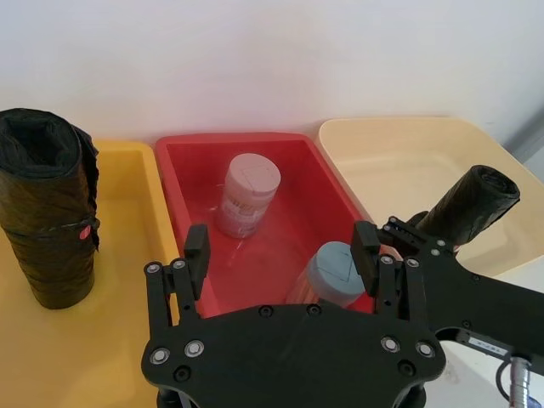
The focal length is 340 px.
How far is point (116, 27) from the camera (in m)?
0.243
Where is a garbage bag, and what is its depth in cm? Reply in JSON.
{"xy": [49, 223], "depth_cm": 18.3}
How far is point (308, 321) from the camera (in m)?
0.112
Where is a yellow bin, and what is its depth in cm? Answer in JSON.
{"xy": [72, 357], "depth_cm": 25.2}
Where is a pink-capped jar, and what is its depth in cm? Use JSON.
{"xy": [253, 178], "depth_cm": 32.3}
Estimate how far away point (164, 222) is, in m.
0.286
